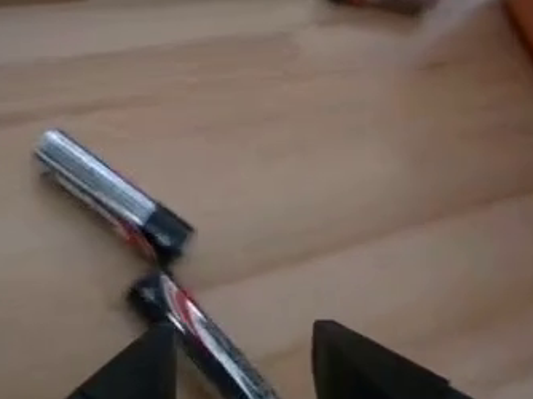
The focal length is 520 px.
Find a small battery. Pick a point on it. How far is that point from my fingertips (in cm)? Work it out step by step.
Where the fingertips would meet: pixel (238, 347), depth ≈ 11.0 cm
Small battery: pixel (152, 229), depth ≈ 14.0 cm
Forward = object depth - fingertip depth = 14.0 - 11.0 = 3.0 cm
Right of the fingertips ≈ -2.0 cm
Down from the fingertips ≈ -2.7 cm
Straight-line distance = √(forward² + right² + down²) = √(3.0² + (-2.0)² + (-2.7)²) = 4.5 cm
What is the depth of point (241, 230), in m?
0.16
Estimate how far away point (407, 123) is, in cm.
19.8
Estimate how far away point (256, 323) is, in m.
0.15
